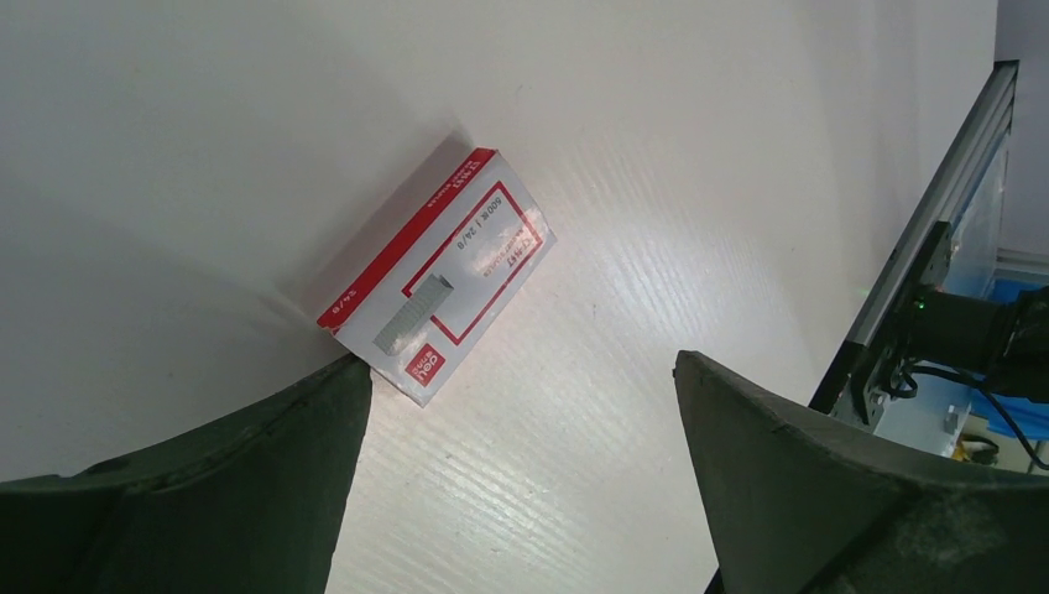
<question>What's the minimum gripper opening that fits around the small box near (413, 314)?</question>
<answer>0.039 metres</answer>
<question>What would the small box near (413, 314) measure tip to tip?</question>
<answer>0.068 metres</answer>
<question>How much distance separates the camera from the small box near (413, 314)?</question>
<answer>0.147 metres</answer>
